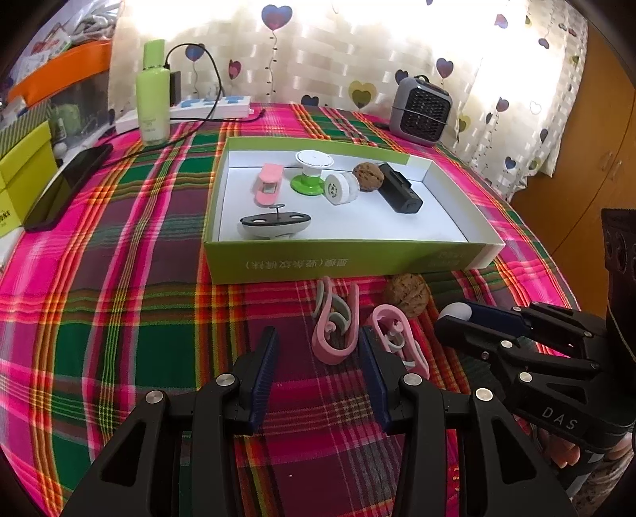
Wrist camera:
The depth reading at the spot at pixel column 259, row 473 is 8.1 cm.
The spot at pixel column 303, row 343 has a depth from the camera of 12.9 cm.
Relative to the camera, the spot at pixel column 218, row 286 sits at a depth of 13.9 cm.
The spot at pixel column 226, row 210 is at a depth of 17.9 cm.
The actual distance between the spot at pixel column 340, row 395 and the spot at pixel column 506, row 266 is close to 23.6 cm.
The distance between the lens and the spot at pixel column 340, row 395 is 11.4 cm.
